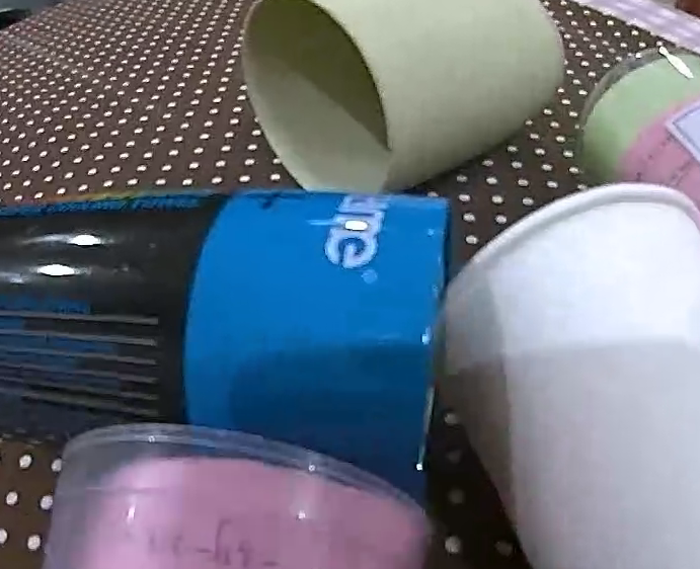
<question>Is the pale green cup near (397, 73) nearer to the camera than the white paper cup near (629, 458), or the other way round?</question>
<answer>white paper cup</answer>
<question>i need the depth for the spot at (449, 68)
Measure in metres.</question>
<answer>0.180</answer>
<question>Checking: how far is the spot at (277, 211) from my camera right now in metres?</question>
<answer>0.115</answer>
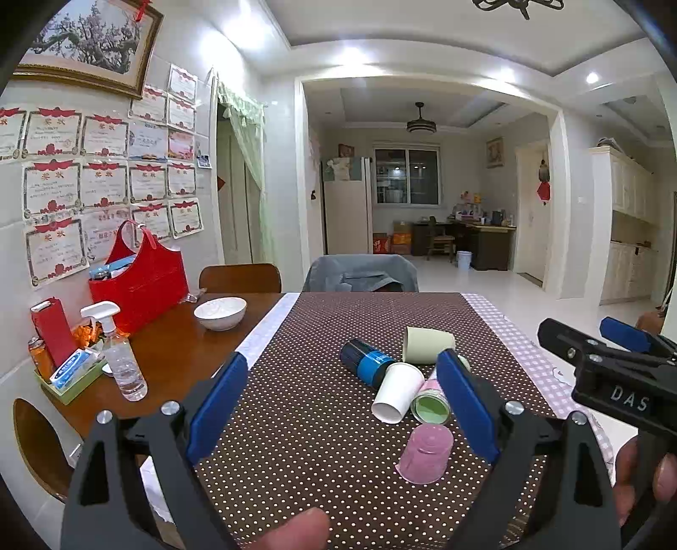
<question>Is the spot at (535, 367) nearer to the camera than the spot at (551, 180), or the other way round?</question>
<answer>spot at (535, 367)</answer>
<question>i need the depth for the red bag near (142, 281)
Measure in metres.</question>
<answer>0.708</answer>
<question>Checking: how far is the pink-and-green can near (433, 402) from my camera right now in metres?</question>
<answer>0.355</answer>
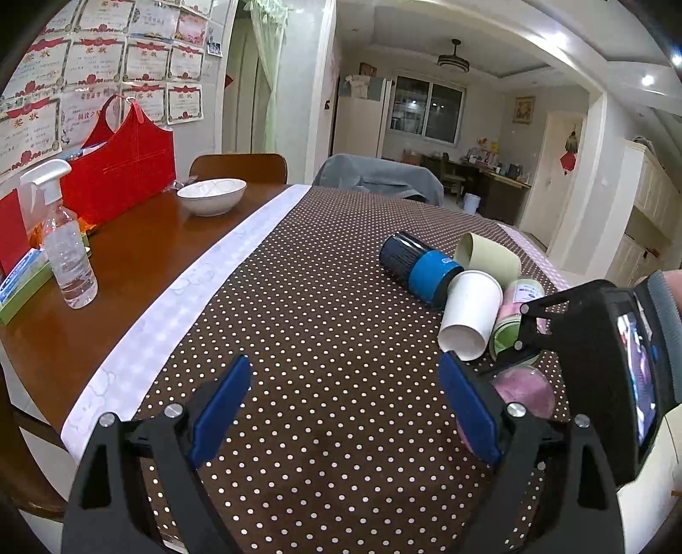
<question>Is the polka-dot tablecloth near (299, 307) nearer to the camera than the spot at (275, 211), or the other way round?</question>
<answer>polka-dot tablecloth near (299, 307)</answer>
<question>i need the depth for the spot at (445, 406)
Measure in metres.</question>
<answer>0.205</answer>
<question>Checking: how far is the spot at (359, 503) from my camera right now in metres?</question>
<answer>0.133</answer>
